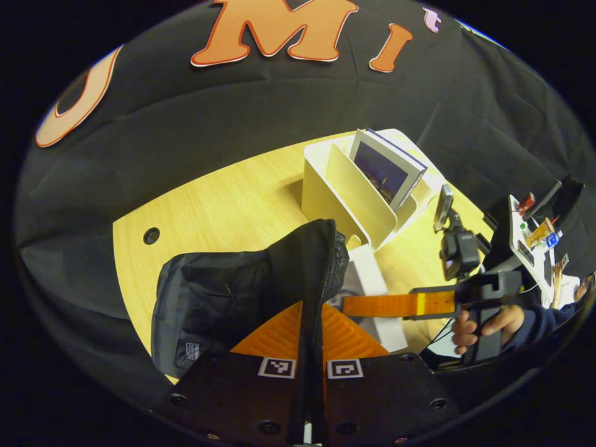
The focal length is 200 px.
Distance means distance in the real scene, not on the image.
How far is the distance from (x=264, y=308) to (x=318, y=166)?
1.119 ft

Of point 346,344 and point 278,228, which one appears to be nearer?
point 346,344

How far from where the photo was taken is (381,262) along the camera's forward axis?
429 mm

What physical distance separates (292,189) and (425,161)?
38.0 cm

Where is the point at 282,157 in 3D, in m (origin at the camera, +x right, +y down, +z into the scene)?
(-0.052, -0.237, 0.596)

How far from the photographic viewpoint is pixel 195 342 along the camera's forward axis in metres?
0.25

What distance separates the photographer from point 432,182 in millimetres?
407

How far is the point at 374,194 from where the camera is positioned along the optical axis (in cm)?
34.8

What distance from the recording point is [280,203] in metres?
0.50

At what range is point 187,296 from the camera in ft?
1.00

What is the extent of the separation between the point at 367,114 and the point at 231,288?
30.94 inches

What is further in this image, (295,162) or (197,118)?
(295,162)

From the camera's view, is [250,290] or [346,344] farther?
[250,290]

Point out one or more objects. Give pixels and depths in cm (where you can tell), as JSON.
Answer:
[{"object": "schoolbag", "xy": [236, 292], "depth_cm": 32.2}, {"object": "cream bookshelf", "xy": [336, 192]}, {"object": "table", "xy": [212, 205], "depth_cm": 47.5}, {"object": "white desk", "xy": [516, 237]}]

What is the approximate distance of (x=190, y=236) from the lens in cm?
41.9

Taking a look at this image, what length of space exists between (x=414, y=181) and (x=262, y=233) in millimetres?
342

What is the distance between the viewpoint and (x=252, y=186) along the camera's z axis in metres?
0.52

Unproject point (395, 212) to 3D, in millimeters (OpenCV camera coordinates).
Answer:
(224, -30, 417)
